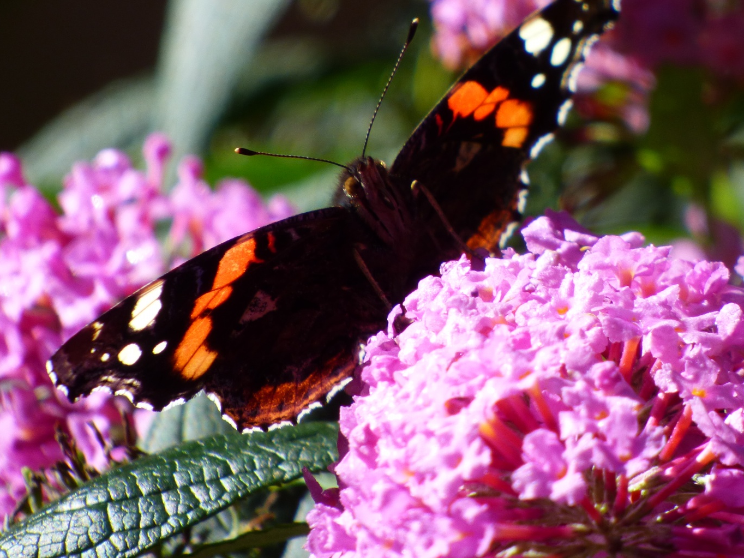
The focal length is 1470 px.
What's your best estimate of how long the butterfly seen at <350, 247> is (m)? It's 0.056 metres long.
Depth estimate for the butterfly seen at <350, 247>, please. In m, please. About 0.124 metres from the camera.
